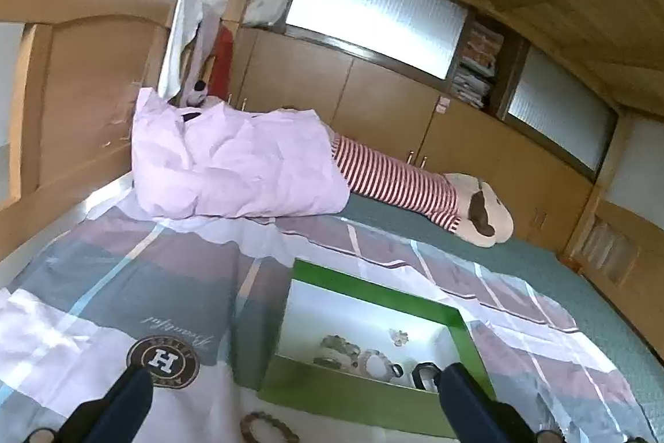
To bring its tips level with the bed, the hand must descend twenty-one centimetres.
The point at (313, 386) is four centimetres above the bed.
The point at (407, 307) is five centimetres above the bed.
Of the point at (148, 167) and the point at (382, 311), the point at (148, 167) is higher.
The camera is thirty centimetres above the bed.
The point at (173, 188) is six centimetres above the bed.
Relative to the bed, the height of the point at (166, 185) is seven centimetres.
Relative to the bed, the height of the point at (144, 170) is eight centimetres.
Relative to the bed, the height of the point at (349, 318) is zero centimetres.
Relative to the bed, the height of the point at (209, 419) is zero centimetres.
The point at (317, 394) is three centimetres above the bed.
